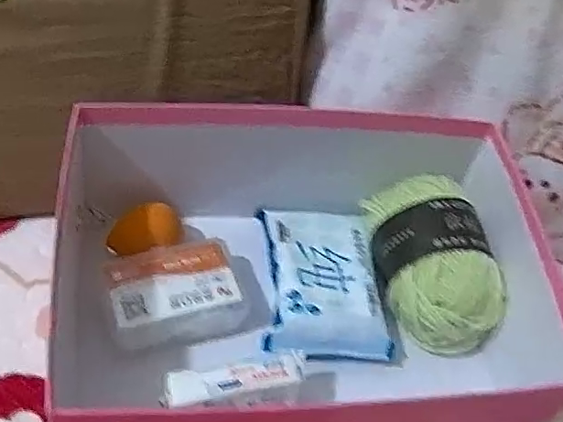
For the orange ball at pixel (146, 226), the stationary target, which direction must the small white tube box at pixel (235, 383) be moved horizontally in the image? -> left
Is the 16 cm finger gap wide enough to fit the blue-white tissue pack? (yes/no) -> yes
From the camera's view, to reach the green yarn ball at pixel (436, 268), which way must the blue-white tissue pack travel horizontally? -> right
